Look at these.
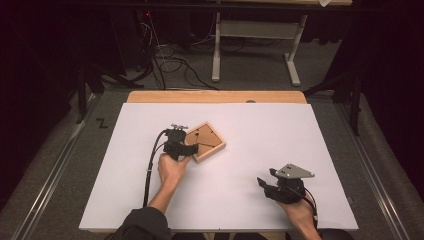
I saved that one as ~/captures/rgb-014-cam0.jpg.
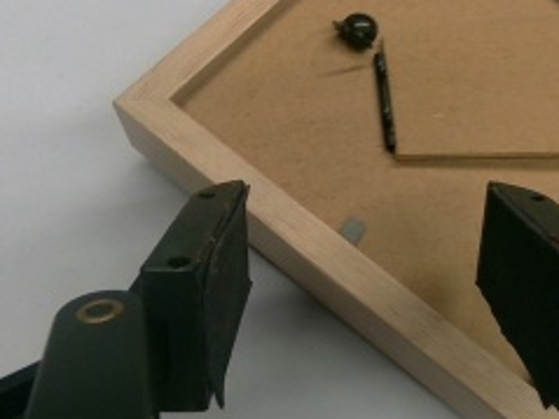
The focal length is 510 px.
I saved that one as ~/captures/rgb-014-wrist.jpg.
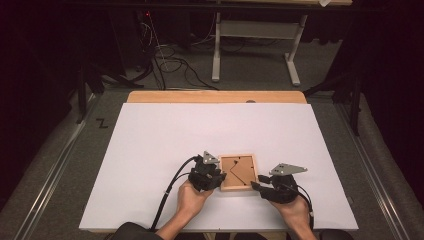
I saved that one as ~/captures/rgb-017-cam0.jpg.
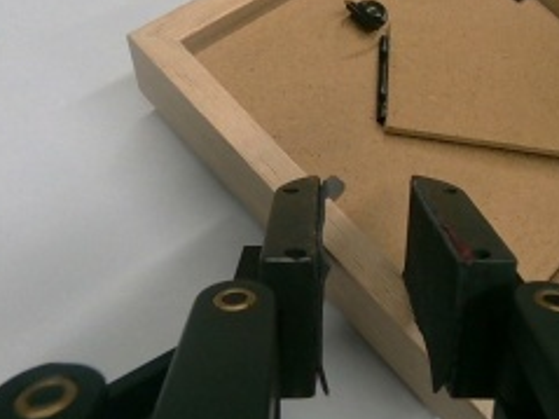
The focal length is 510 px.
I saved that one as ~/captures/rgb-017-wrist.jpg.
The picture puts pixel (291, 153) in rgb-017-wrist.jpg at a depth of 11.5 cm.
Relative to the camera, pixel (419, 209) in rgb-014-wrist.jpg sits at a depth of 11.9 cm.
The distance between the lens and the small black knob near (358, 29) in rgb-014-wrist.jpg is 13.0 cm.
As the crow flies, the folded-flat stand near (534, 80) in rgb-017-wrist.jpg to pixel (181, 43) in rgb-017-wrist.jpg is 9.4 cm.
